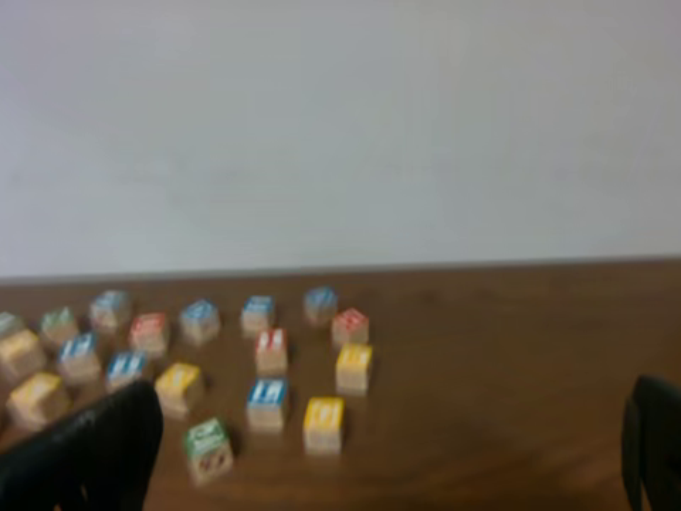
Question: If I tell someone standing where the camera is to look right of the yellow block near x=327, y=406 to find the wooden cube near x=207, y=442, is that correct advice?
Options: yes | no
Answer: no

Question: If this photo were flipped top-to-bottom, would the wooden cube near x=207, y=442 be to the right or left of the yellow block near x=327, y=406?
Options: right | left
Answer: left

